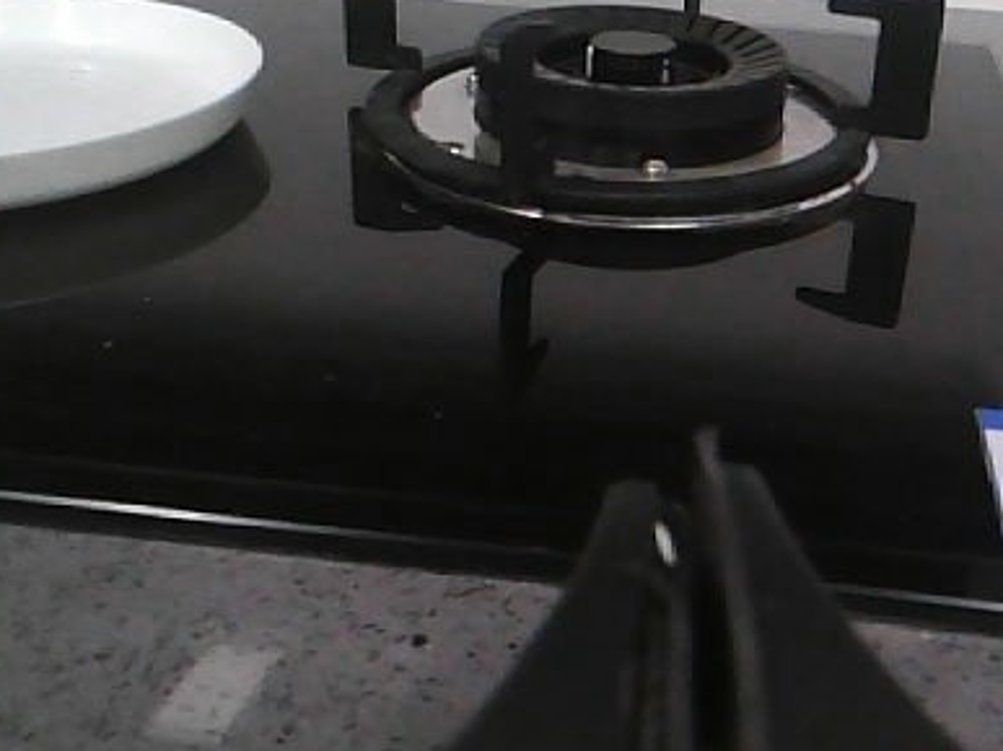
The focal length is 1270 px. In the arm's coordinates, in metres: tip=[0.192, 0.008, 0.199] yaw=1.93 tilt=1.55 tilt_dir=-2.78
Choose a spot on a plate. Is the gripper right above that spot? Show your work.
Plate: pixel (45, 94)
Spot straight below the gripper: below the image
Gap right in the image ≈ -0.221 m
Gap up in the image ≈ 0.338 m
Image right, in the arm's axes = (cos(yaw), sin(yaw)) = (cos(1.93), sin(1.93)) = (-0.352, 0.936)
Image up, in the arm's axes = (-sin(yaw), cos(yaw)) = (-0.936, -0.352)
Move = gap right × image right + gap up × image up = -0.221 × (-0.352, 0.936) + 0.338 × (-0.936, -0.352) = (-0.239, -0.326) m
New position = tip + move = (0.192, 0.008) + (-0.239, -0.326) = (-0.047, -0.318) m
Length of the move = √((-0.239)² + (-0.326)²) = 0.404 m
Lined up (within 0.02 m)? 0.404 ≥ 0.02, so no
